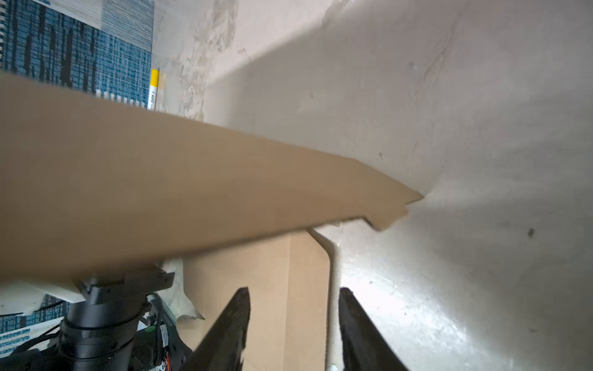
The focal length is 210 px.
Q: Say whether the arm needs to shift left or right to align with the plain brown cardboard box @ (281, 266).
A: left
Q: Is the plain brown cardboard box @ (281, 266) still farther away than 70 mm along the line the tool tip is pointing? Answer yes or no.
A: yes
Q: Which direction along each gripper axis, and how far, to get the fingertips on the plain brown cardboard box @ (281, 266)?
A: left: 13 mm, then down: 69 mm, then forward: 85 mm
